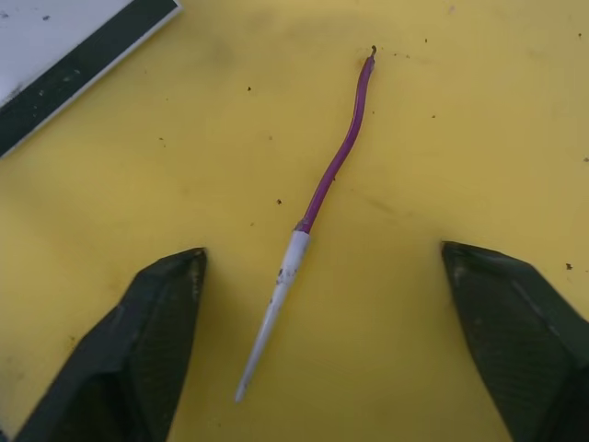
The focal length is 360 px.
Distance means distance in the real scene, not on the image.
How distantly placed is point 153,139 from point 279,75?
50 mm

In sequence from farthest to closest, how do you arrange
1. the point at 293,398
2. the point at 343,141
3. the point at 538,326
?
the point at 343,141
the point at 293,398
the point at 538,326

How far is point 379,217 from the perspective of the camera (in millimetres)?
108

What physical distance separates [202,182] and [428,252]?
73 mm

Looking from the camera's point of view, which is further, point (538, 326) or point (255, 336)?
point (255, 336)

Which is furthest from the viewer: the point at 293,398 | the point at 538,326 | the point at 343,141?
the point at 343,141

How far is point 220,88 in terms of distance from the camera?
128mm

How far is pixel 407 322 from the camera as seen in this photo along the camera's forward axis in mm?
97

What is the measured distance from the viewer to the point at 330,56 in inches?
5.12

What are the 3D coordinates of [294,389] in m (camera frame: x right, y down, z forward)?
(0.000, 0.044, 0.092)

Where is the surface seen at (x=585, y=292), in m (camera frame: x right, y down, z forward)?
(0.081, 0.021, 0.098)

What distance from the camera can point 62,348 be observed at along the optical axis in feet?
0.324

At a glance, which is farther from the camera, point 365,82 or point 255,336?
point 365,82

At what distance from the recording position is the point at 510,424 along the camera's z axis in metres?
0.072

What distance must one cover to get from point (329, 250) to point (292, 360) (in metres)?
0.032

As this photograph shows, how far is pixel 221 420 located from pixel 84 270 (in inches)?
2.34

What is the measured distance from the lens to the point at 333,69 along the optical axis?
128 millimetres

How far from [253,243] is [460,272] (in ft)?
0.188

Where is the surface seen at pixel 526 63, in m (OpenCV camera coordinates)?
(0.084, -0.056, 0.127)

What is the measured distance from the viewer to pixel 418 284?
10.0 centimetres

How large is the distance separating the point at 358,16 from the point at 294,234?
0.305 feet

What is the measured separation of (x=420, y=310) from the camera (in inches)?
3.85
